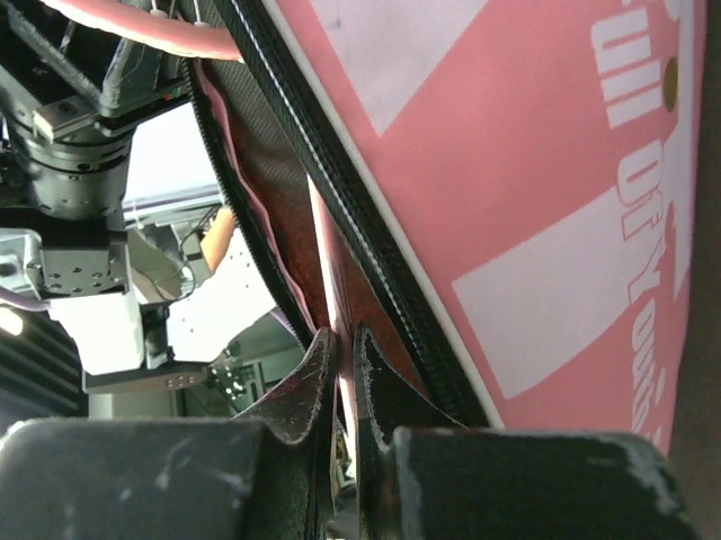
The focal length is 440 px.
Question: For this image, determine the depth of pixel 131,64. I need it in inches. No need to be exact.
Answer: Roughly 6 in.

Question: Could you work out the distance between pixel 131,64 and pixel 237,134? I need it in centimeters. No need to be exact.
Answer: Roughly 4 cm.

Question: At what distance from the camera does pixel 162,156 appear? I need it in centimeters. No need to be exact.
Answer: Roughly 66 cm.

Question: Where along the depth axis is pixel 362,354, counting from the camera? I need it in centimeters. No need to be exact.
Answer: Roughly 11 cm.

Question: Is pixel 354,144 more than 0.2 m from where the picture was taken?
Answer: No.

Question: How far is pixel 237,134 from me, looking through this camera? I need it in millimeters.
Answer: Roughly 156 mm.

